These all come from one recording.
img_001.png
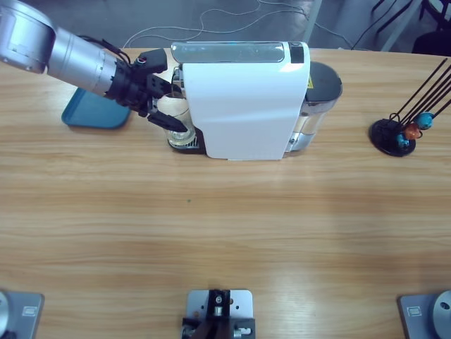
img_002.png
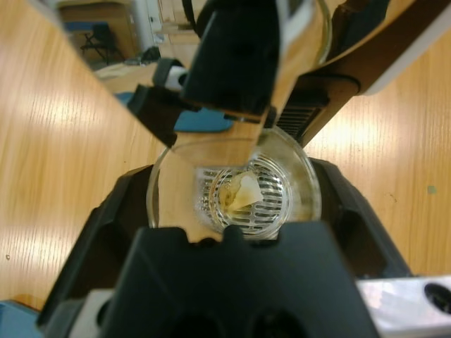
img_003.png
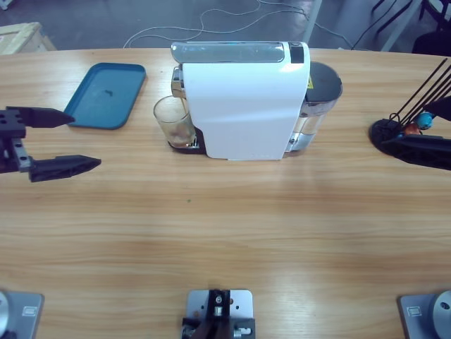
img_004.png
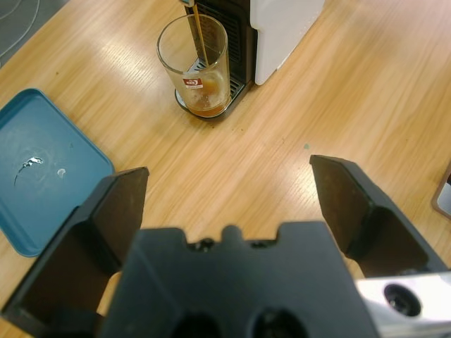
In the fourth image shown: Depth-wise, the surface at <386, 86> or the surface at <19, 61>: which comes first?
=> surface at <386, 86>
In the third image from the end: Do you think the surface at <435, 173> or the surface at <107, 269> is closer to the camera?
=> surface at <107, 269>
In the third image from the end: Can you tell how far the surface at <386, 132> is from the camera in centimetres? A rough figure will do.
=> 18
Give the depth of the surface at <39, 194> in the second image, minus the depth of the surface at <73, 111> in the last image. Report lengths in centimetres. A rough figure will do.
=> -11
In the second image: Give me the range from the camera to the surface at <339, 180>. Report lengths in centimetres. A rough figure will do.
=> 9
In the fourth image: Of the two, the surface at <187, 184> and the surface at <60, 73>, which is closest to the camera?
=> surface at <187, 184>
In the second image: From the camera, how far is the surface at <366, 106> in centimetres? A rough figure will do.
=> 19
